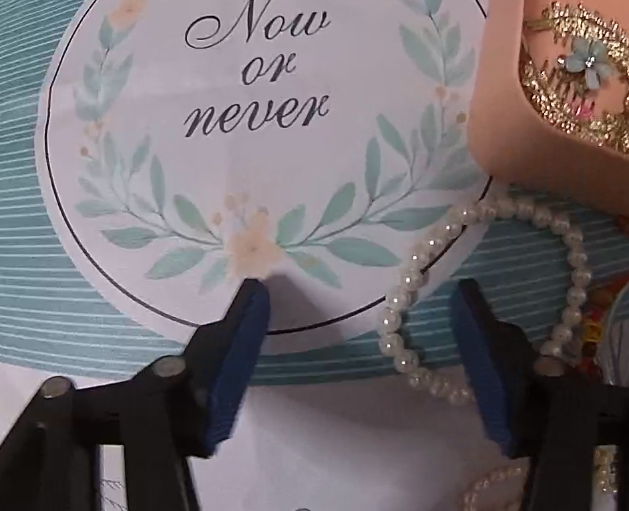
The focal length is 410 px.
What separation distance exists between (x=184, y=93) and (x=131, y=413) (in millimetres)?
118

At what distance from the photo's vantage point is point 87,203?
142mm

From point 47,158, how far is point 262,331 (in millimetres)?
118

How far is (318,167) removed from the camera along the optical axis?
0.451ft

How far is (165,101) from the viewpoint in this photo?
14.3 centimetres

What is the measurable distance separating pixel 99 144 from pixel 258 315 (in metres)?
0.095

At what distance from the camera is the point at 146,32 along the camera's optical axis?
14.7cm

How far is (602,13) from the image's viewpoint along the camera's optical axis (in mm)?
133

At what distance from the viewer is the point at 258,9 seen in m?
0.144

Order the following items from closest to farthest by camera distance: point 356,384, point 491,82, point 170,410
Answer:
point 170,410 < point 491,82 < point 356,384

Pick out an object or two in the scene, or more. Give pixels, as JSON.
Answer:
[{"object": "pearl bracelet", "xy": [426, 276]}]

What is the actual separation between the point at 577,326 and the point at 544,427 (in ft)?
0.276

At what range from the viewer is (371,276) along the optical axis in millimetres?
134

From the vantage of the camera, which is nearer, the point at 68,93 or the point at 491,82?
the point at 491,82

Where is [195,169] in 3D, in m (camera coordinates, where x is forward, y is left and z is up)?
(0.140, 0.043, 0.029)

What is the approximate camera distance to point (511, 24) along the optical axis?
0.314 feet

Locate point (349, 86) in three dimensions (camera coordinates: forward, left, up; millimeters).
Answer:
(139, -12, 61)

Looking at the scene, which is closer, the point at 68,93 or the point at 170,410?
the point at 170,410
